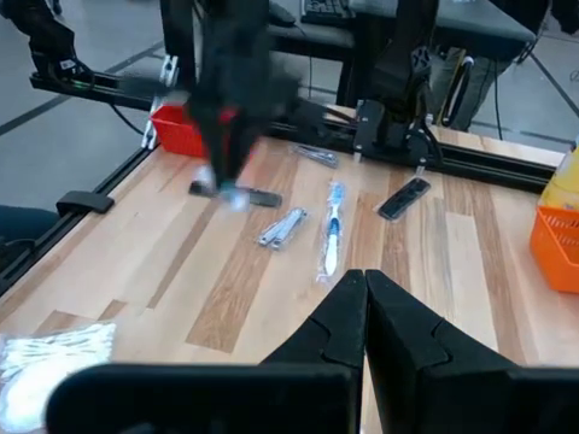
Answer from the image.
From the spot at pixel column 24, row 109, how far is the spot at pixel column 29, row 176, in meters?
0.67 m.
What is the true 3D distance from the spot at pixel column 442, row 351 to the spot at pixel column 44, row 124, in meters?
2.57 m.
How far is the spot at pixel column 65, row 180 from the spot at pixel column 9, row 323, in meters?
1.68 m.
